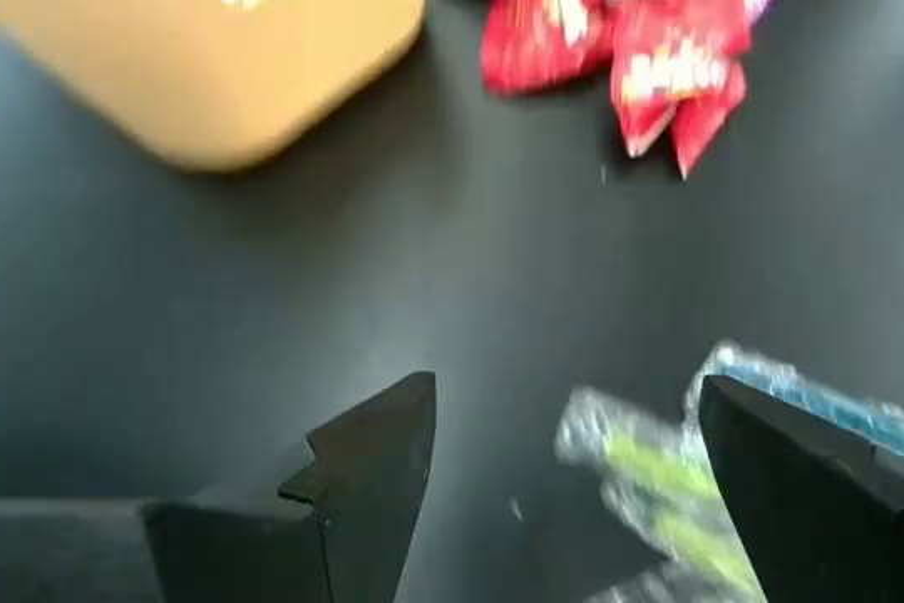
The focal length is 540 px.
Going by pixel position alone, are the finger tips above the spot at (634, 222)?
no
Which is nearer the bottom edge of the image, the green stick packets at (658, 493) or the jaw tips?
the green stick packets at (658, 493)
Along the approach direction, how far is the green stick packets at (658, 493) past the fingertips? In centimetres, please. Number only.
7.3
